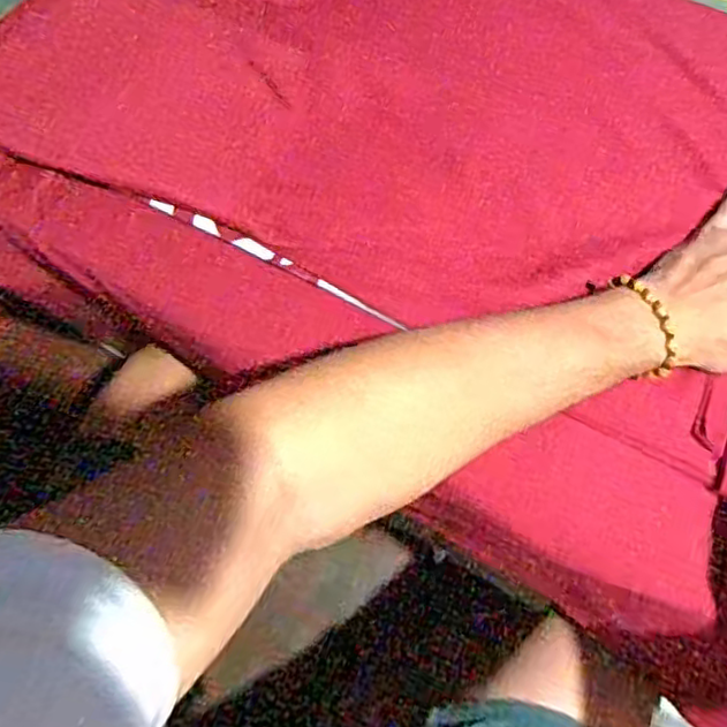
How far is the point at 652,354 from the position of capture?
0.41 m

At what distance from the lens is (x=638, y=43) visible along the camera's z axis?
556 millimetres

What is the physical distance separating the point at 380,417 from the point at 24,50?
466mm

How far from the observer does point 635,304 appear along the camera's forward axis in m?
0.41

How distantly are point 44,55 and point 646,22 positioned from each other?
20.59 inches

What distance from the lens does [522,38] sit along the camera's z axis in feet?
1.87

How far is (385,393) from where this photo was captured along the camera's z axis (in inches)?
13.45

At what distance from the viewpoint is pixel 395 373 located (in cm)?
34.7

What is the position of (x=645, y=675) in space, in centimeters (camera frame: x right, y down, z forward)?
(21.9, 22.5, 58.3)

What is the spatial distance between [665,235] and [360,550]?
77.1cm

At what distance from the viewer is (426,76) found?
554mm

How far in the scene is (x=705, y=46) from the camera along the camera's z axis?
54.6 cm

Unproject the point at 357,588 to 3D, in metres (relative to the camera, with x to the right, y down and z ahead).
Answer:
(0.003, 0.300, 1.120)

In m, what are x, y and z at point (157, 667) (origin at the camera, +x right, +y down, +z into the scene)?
(-0.064, 0.092, 0.265)

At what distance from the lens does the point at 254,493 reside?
12.23 inches
